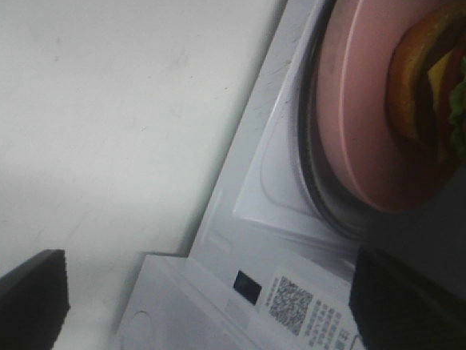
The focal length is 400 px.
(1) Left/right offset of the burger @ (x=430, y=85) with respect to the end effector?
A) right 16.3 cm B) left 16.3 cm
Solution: A
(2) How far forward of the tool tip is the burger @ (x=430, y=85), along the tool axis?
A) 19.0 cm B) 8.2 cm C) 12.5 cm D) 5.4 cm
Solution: A
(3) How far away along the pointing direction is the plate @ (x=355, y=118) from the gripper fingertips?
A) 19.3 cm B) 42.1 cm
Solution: A
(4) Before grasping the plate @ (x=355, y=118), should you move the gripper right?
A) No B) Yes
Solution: B
